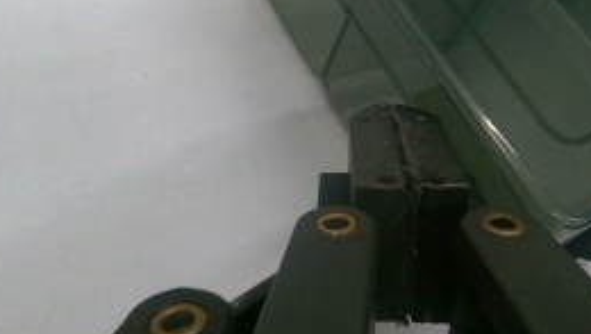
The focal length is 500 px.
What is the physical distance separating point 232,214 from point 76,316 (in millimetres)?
38

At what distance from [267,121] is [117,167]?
0.127 ft

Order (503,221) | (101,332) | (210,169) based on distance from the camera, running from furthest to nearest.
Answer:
1. (210,169)
2. (101,332)
3. (503,221)

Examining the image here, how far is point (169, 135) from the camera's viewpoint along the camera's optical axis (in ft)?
0.41

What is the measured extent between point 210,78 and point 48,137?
0.04 meters

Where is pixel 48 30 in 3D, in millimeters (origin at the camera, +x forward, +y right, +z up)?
(132, -64, 36)

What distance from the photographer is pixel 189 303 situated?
0.06 meters

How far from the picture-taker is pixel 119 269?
108 millimetres

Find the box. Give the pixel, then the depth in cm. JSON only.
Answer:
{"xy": [539, 14], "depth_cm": 11.9}

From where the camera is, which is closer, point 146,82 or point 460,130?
point 460,130

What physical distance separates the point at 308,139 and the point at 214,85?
0.096ft

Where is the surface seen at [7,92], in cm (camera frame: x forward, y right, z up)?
(12.1, -6.7, 1.8)

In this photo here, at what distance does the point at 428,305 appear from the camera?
3.14 inches

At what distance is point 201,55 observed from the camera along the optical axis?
0.14m

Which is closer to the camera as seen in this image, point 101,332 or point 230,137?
point 101,332

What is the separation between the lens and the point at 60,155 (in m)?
0.12

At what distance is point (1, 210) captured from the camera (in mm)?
109

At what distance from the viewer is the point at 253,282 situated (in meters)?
0.11
